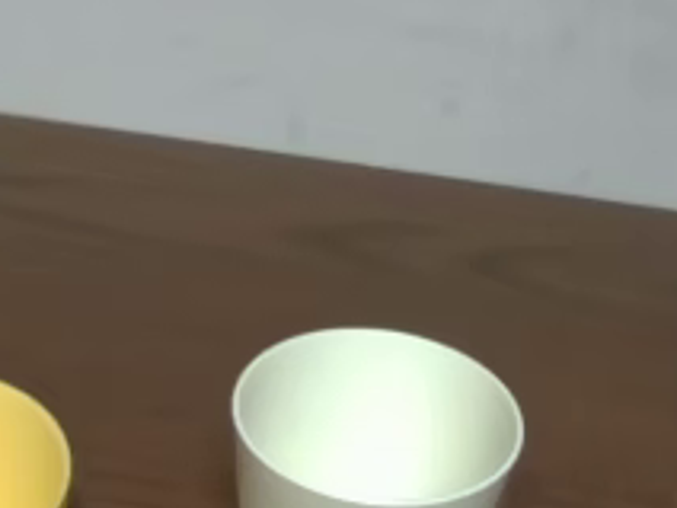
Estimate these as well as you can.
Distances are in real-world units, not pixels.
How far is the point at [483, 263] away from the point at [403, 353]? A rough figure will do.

0.24 m

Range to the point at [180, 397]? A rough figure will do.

0.40 m

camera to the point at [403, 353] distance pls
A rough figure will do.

0.30 m

